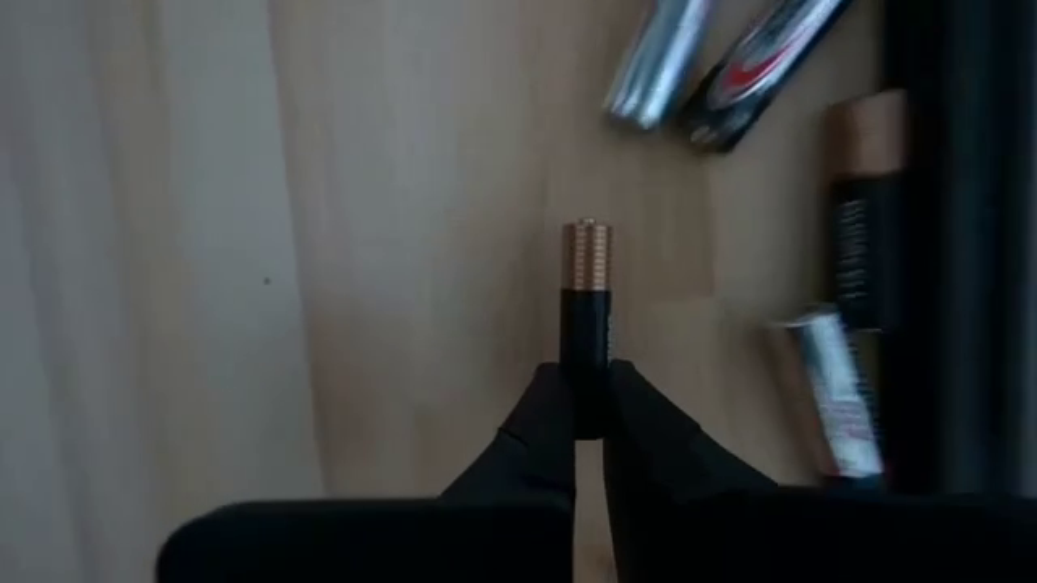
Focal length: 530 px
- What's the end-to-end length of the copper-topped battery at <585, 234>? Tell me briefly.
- Around 1.4 centimeters long.
